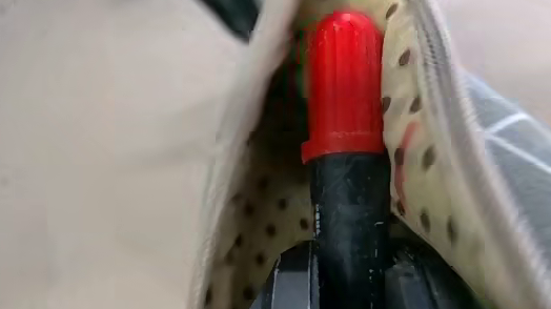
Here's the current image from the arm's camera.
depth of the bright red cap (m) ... 0.09
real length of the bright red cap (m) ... 0.03
